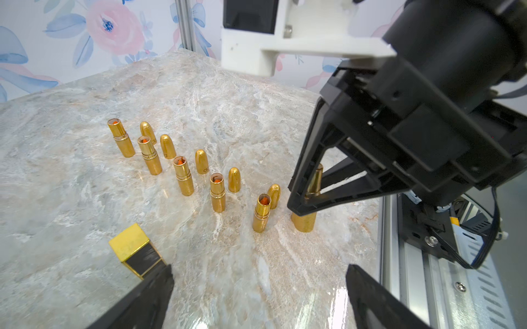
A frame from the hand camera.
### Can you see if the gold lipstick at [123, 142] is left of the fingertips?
yes

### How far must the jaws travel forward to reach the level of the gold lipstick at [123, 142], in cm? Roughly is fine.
The approach depth from the fingertips to the gold lipstick at [123, 142] is about 21 cm.

